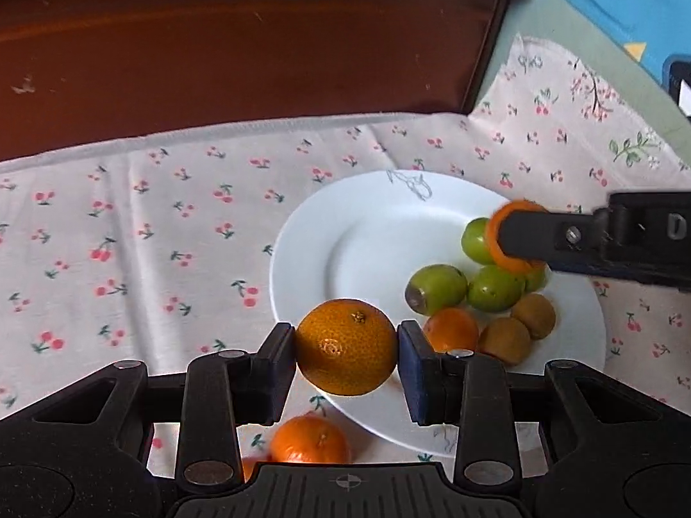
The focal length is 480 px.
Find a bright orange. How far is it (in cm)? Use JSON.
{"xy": [345, 333], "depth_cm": 13.8}
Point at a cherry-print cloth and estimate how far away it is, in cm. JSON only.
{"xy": [28, 261], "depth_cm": 23.2}
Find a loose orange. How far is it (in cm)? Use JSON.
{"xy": [309, 438], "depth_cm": 17.6}
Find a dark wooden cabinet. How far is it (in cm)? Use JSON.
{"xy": [220, 45], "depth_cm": 29.3}
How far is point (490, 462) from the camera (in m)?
0.063
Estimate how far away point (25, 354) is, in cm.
19.3
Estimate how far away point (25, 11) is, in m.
0.209
